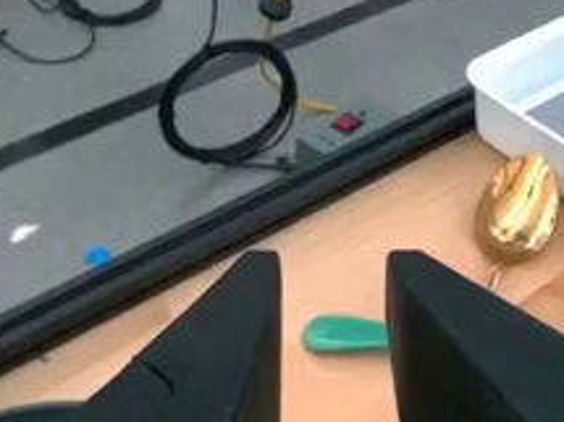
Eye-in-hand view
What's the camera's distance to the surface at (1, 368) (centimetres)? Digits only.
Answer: 41.3
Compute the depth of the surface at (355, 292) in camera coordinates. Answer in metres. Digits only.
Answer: 0.448
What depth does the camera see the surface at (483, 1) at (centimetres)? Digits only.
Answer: 223.5
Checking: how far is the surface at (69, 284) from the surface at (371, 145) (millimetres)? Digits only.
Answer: 193
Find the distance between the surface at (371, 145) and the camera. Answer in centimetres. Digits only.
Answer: 50.8
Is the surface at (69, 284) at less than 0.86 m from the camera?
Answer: yep
